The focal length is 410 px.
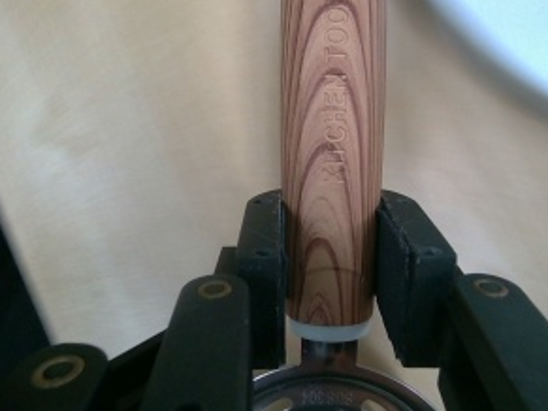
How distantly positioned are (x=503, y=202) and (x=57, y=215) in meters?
0.132

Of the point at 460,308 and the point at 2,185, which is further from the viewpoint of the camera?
the point at 2,185

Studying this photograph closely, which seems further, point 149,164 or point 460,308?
point 149,164

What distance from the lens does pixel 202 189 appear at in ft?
0.404

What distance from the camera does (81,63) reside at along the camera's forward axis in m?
0.126

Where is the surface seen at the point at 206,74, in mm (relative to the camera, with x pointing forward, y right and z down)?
(123, -20, -39)

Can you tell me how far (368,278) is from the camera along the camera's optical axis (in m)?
0.087

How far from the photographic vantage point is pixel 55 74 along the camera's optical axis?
0.127 meters

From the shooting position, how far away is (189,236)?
0.404 ft

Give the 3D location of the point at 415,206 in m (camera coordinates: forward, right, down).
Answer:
(0.086, 0.030, 0.000)

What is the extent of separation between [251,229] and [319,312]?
2.4cm

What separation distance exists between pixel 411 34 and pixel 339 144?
5.9 centimetres

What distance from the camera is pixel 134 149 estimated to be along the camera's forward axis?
4.91 inches

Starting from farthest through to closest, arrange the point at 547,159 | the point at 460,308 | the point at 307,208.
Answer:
1. the point at 547,159
2. the point at 307,208
3. the point at 460,308

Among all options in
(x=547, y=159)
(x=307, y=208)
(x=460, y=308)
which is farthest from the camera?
(x=547, y=159)

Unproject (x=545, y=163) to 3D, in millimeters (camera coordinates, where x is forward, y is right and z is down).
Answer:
(115, 80, -13)

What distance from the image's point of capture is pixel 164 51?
0.408 feet

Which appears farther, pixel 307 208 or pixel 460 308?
pixel 307 208

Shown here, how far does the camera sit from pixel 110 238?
0.125m

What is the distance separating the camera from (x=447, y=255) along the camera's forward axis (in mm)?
68

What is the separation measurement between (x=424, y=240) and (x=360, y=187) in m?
0.019

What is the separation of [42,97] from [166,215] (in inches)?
2.03

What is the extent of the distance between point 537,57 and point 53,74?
0.451ft
